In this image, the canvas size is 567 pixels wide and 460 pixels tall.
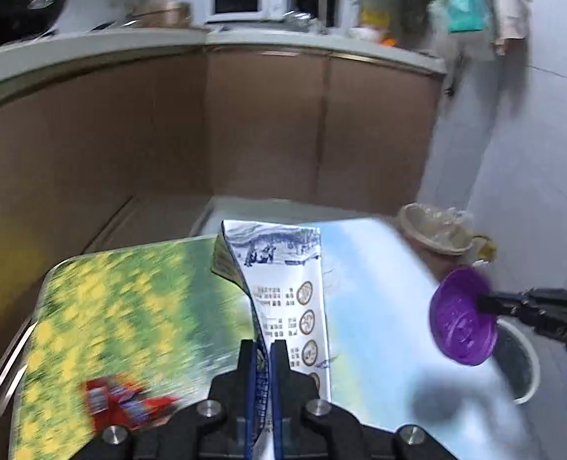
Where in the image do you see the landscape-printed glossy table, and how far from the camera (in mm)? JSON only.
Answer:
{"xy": [109, 311], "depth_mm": 331}

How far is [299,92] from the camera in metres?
1.059

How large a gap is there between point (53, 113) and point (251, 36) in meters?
0.825

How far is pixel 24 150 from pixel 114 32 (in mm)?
303

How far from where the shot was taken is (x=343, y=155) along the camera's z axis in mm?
1184

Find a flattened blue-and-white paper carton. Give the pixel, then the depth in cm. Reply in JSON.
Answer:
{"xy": [286, 301], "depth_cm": 13.6}

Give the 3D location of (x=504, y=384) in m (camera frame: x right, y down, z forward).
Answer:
(0.285, 0.181, 0.274)

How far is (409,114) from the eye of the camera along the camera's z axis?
3.458 feet

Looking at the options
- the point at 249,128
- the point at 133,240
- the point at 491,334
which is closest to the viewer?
the point at 491,334

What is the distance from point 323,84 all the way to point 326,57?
10.6 centimetres

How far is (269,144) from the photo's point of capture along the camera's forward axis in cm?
118.5

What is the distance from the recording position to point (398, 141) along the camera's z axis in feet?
3.681

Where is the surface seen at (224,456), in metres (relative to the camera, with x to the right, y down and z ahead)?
(-0.014, 0.055, 0.059)

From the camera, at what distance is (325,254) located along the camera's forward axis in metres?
0.453

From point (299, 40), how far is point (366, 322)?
0.987 meters

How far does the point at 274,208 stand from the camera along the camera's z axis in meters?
1.351

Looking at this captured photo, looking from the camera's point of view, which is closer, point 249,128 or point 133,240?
point 133,240

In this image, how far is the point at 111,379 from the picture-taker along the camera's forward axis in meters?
0.217

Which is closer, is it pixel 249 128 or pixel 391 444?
pixel 391 444
